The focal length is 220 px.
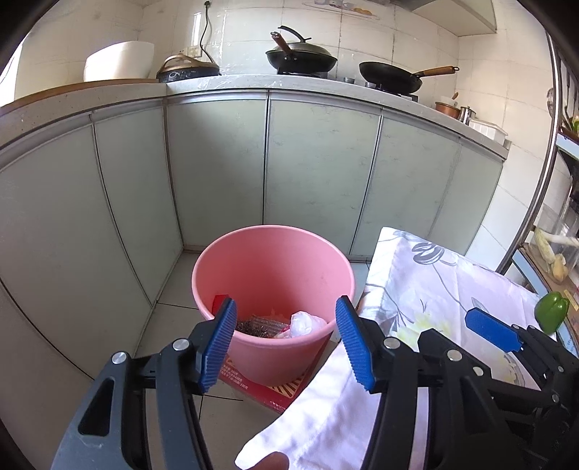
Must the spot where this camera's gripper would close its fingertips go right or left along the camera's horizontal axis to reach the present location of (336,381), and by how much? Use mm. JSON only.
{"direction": "right", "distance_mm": 48}

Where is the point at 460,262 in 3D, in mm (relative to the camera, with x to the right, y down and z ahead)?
(344, 34, 347)

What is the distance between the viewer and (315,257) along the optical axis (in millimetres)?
384

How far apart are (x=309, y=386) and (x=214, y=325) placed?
0.535 feet

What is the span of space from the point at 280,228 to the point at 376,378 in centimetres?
33.5

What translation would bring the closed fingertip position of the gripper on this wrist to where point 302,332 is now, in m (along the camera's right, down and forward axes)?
(0.022, 0.096, 0.188)

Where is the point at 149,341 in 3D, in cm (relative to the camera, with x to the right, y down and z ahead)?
(-49.2, 34.0, 63.0)

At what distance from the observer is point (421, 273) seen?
334mm

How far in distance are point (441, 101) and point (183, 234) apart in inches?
64.70

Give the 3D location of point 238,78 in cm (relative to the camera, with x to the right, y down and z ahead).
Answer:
(-15.9, -53.6, 55.8)

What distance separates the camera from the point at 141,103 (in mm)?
461

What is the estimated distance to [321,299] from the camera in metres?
0.399

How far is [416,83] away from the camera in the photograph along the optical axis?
2.230 ft

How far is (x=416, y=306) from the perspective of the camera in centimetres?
27.8

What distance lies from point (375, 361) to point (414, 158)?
89.2 centimetres

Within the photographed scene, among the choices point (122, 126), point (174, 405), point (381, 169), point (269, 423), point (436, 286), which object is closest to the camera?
point (174, 405)

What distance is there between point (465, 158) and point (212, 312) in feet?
3.576

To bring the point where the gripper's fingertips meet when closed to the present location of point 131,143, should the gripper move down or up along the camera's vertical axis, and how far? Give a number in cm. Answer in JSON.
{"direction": "up", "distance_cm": 33.0}

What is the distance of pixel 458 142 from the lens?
2.156 feet

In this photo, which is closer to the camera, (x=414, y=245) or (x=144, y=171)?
(x=414, y=245)

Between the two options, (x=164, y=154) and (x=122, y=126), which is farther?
(x=164, y=154)

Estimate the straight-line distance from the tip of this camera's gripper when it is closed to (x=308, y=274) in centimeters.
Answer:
27.9

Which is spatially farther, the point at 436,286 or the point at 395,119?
the point at 395,119

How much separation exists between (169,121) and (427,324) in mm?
920

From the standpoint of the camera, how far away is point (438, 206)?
849 mm

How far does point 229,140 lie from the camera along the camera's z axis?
2.300 ft

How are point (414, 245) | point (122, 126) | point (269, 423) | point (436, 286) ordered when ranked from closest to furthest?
point (436, 286) → point (414, 245) → point (122, 126) → point (269, 423)
